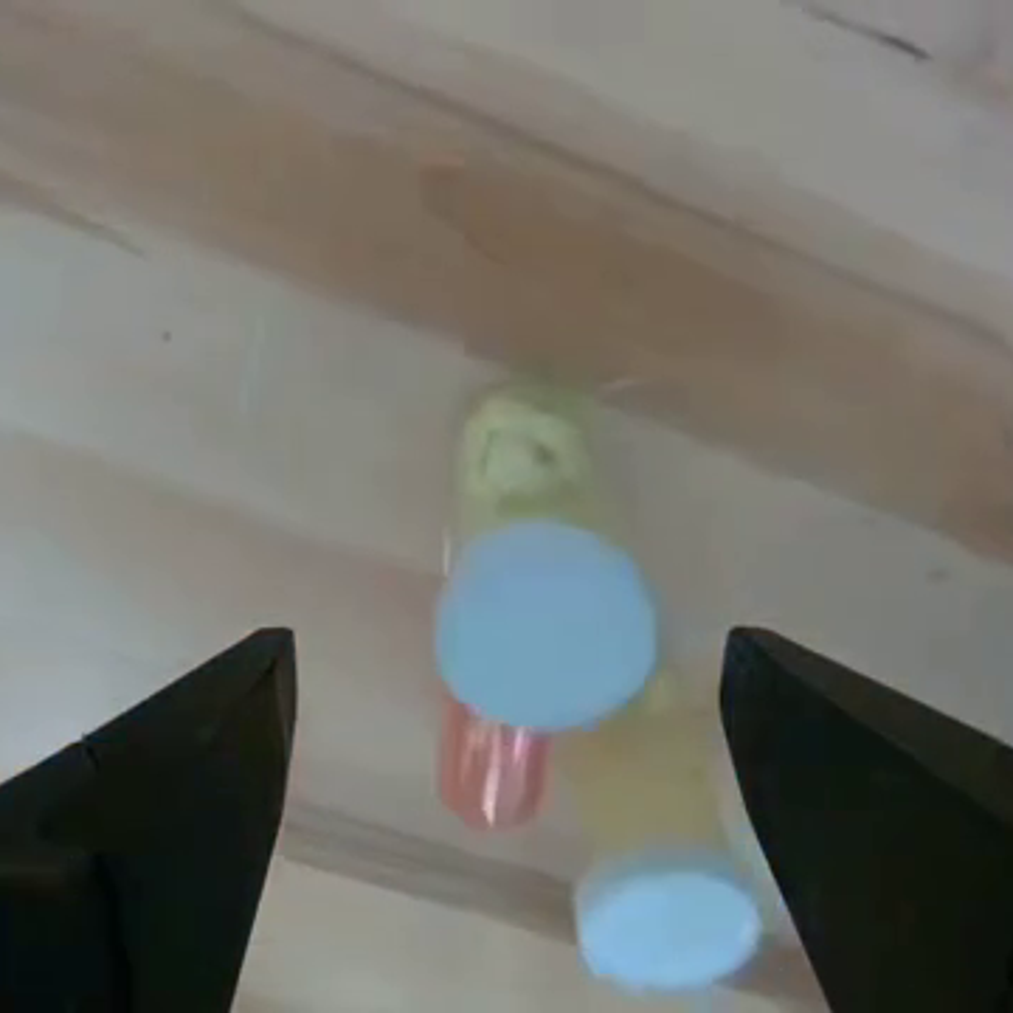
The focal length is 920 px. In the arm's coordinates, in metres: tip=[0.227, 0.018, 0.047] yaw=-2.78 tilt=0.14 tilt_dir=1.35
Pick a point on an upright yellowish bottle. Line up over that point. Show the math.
Upright yellowish bottle: pixel (547, 609)
Spot straight below the gripper: (515, 662)
Offset right in the image: about 0.004 m
Offset up in the image: about 0.007 m
Image right, in the arm's axes = (cos(yaw), sin(yaw)) = (cos(-2.78), sin(-2.78)) = (-0.935, -0.354)
Image up, in the arm's axes = (-sin(yaw), cos(yaw)) = (0.354, -0.935)
Move = offset right * image right + offset up * image up = 0.004 * (-0.935, -0.354) + 0.007 * (0.354, -0.935) = (-0.001, -0.008) m
Target = tip + move = (0.227, 0.018) + (-0.001, -0.008) = (0.226, 0.010) m
Length of the move = sqrt((-0.001)^2 + (-0.008)^2) = 0.008 m
Lined up already (within 0.02 m)? 0.008 < 0.02, so yes
